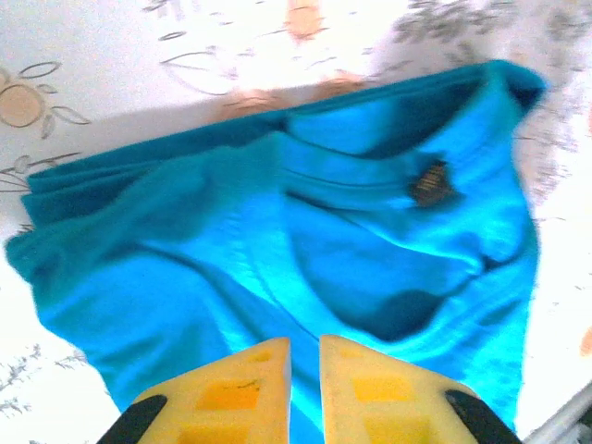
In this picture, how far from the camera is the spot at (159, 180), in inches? About 4.5 inches.
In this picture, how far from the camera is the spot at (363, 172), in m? 0.151 metres, roughly.
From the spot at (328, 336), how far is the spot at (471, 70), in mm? Straight line: 149 millimetres.
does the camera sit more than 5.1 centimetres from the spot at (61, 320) yes
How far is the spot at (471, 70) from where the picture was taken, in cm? Close to 17.0 centimetres.
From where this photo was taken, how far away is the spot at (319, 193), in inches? Depth: 5.7 inches.
